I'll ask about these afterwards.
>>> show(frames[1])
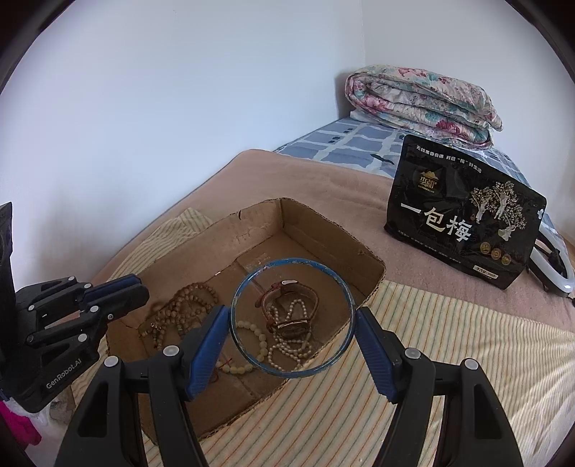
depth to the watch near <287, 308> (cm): 23.0
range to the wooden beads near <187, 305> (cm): 23.4
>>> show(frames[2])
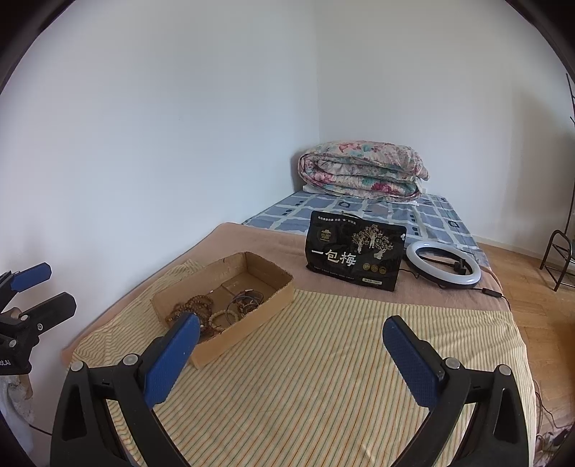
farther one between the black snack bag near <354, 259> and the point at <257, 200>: point at <257, 200>
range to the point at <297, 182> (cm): 137.3
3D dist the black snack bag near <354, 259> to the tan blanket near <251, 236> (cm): 37.8
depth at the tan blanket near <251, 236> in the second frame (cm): 74.7
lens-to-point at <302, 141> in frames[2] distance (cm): 132.3
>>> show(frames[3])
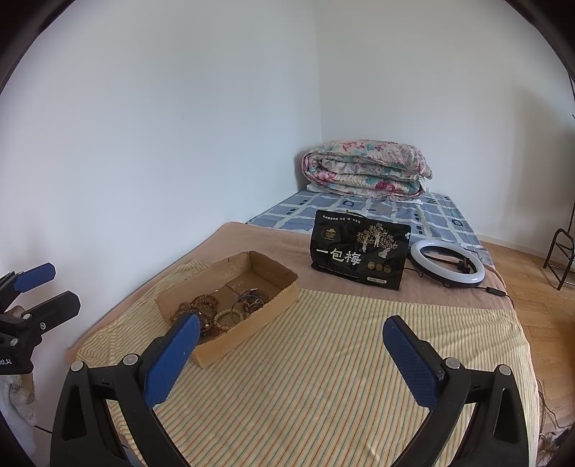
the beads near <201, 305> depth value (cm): 44.3
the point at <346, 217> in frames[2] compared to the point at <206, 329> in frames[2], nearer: point at <206, 329> in frames[2]
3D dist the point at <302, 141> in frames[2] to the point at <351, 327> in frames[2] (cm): 126.6
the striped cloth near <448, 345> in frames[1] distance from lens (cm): 17.9
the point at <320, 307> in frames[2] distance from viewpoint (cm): 44.2
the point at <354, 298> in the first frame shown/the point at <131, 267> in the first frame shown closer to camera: point at <354, 298> in the first frame shown
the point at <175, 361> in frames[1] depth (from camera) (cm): 6.4
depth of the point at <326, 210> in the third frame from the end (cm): 36.5
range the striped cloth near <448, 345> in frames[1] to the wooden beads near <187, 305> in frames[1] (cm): 30.2
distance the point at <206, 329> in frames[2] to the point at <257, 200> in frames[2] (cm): 74.5
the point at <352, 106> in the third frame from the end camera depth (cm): 103.4
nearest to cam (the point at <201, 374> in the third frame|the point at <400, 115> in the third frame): point at <201, 374> in the third frame
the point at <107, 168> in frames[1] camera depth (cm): 26.8
